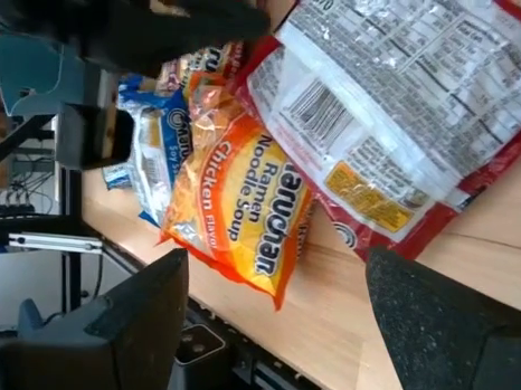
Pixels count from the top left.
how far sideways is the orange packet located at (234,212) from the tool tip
left 1.7 cm
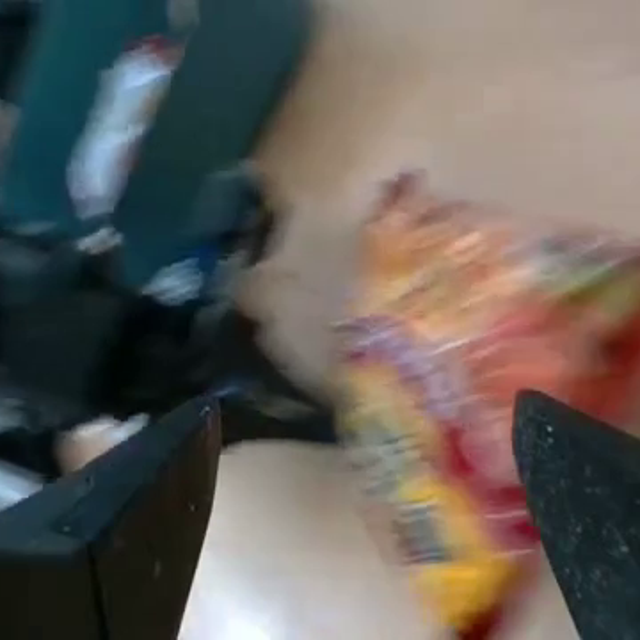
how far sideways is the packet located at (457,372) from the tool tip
right 3.2 cm
